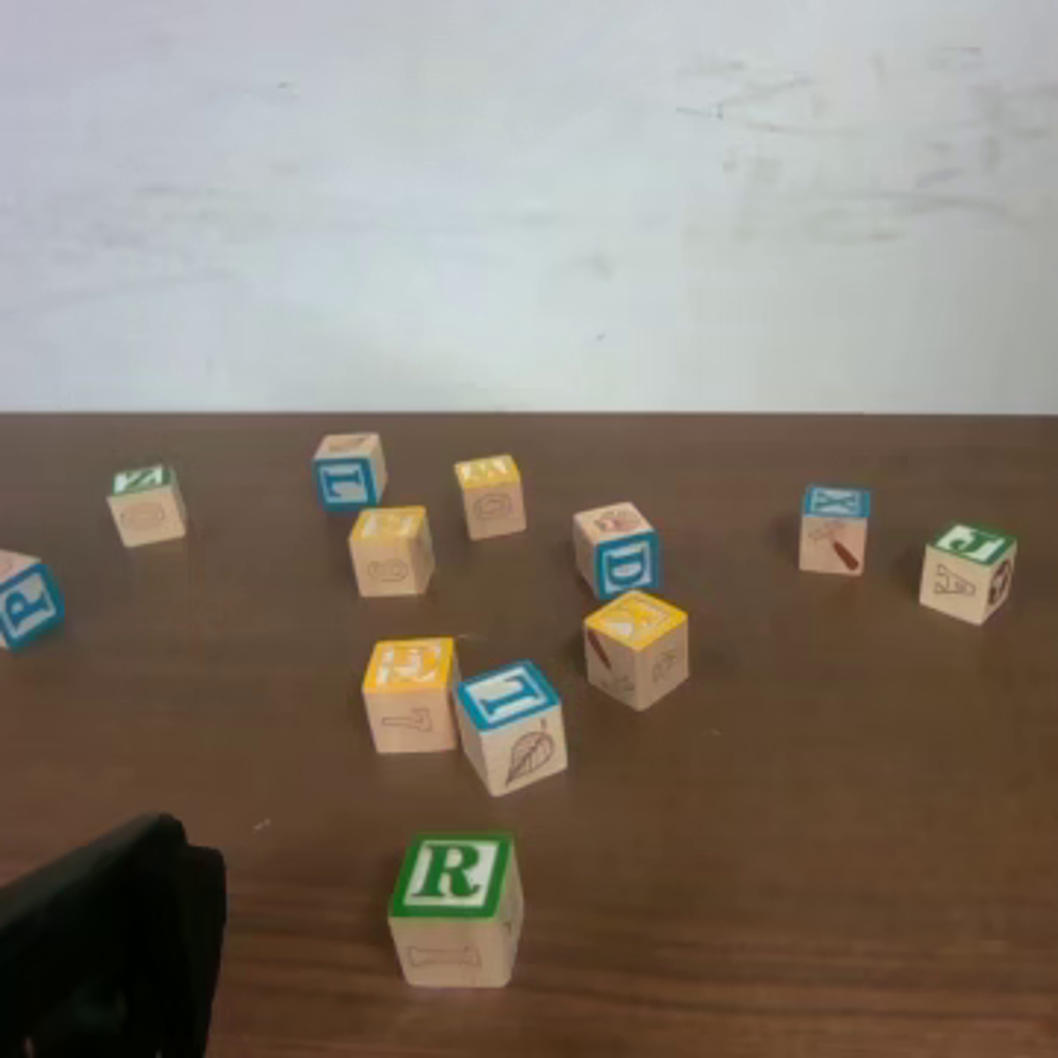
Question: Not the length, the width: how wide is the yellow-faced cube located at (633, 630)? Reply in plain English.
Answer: The yellow-faced cube located at (633, 630): about 4.0 cm.

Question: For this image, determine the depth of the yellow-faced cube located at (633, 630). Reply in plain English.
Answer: The camera is 36.9 cm from the yellow-faced cube located at (633, 630).

